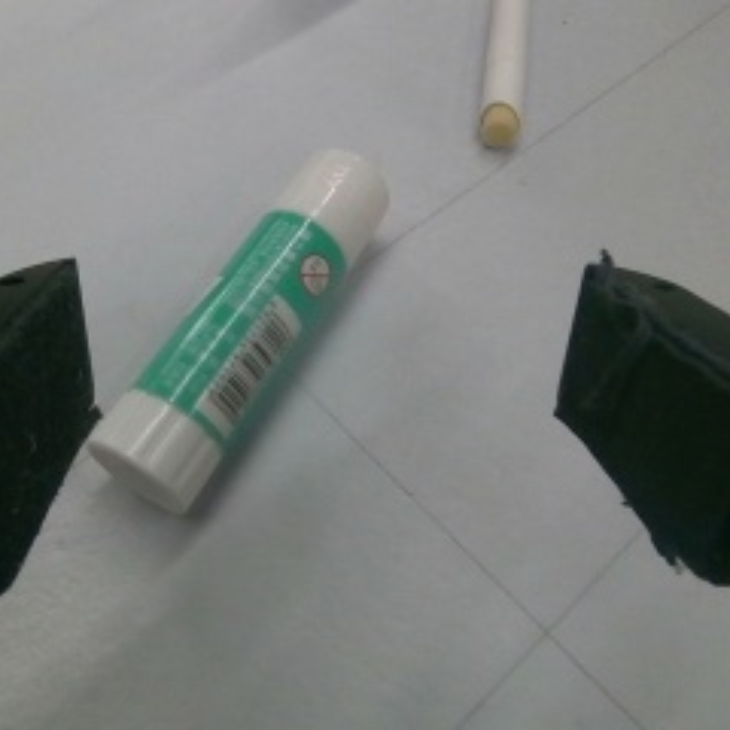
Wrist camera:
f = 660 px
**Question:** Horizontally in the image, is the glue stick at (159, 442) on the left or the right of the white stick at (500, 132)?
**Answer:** left

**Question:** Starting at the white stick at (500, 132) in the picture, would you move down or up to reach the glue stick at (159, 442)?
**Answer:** down

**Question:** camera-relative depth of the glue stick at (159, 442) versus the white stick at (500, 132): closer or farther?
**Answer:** closer

